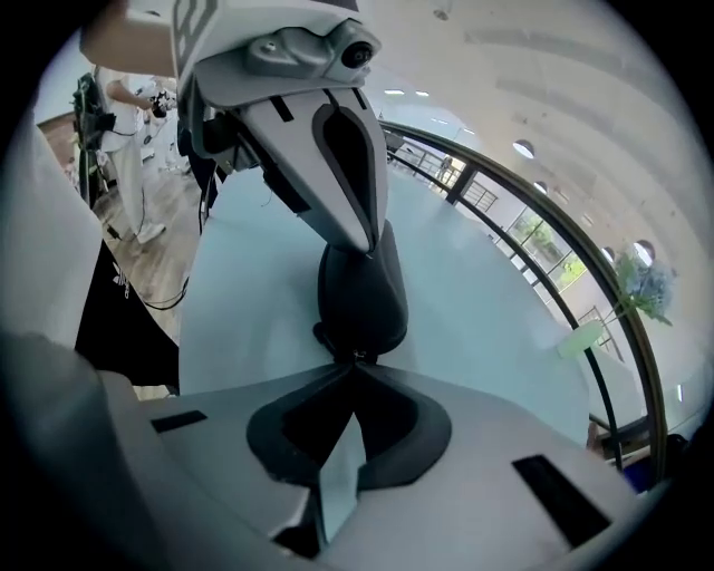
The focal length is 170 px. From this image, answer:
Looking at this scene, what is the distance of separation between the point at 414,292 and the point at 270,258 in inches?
6.54

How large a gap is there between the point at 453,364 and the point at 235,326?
0.653 ft

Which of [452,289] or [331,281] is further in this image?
[452,289]

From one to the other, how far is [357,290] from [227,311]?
106mm

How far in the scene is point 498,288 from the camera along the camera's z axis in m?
0.287

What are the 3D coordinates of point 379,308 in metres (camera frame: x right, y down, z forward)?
(0.016, 0.020, 0.116)

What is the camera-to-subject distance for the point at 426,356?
0.144m

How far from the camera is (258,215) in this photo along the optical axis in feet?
0.648

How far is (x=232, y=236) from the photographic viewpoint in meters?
0.161

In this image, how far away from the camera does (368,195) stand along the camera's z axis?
3.84 inches

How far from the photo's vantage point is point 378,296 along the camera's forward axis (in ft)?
0.365

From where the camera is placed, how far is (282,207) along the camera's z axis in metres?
0.225

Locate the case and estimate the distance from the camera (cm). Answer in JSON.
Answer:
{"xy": [364, 292], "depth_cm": 11.7}

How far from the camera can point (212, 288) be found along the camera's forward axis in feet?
0.391

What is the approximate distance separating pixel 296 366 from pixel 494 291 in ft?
1.155

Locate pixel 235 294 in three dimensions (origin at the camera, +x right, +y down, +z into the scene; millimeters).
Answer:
(-103, 13, 124)

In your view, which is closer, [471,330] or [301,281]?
[301,281]
